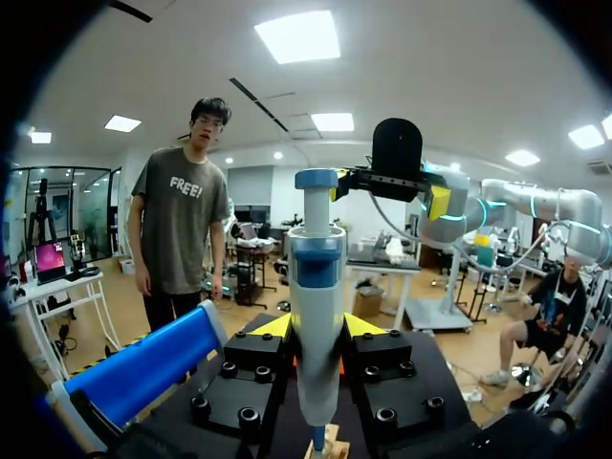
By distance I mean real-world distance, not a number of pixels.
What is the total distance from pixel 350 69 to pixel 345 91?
444 millimetres

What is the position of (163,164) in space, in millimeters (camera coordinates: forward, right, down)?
(553, -559, -272)

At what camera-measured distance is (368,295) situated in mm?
2187

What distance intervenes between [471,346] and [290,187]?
5.34 metres

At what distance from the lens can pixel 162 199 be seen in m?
0.58

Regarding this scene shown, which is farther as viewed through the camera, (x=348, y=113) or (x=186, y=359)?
(x=348, y=113)

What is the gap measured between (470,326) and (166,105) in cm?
462.7

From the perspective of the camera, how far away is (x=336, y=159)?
4695 mm

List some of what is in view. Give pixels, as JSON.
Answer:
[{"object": "pipette", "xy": [316, 288]}]

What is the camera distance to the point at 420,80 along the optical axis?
1.39 meters

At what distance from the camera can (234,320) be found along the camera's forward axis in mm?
1960

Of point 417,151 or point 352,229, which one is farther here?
point 352,229

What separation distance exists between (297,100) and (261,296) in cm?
268.1

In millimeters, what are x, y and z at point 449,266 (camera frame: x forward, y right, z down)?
(3307, 2612, 533)

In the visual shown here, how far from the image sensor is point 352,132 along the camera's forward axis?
10.383 feet

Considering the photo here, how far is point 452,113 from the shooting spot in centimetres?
179.9

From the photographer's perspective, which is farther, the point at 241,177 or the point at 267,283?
the point at 241,177

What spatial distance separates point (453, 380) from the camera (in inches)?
14.27
